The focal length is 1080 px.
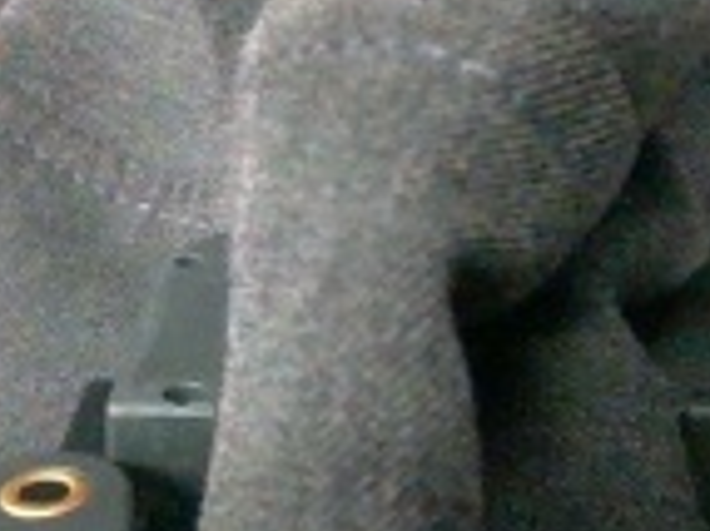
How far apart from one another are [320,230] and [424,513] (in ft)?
0.06

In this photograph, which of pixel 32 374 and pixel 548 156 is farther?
pixel 32 374

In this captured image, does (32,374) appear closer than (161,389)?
No

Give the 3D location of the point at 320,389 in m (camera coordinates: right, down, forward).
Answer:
(-0.002, 0.007, 0.062)

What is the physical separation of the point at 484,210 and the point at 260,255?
0.01 meters

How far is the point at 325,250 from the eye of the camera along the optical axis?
2.57 inches

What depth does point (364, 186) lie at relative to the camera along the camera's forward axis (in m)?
0.07

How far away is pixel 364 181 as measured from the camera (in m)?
0.07

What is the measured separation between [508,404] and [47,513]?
0.104 ft

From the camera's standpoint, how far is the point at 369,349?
63 millimetres

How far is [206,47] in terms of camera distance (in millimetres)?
105

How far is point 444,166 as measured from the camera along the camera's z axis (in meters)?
0.07

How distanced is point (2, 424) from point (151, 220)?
0.078 feet

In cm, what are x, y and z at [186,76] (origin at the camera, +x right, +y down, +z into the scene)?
(-1.7, -1.9, 10.7)

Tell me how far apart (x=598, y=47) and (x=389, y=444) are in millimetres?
30

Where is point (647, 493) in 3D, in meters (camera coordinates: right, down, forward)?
(0.018, 0.015, 0.069)

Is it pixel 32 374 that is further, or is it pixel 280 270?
pixel 32 374

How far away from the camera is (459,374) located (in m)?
0.07

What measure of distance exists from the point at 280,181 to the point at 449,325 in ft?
0.04

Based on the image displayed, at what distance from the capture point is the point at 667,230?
3.39 inches

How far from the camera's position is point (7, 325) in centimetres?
10.2
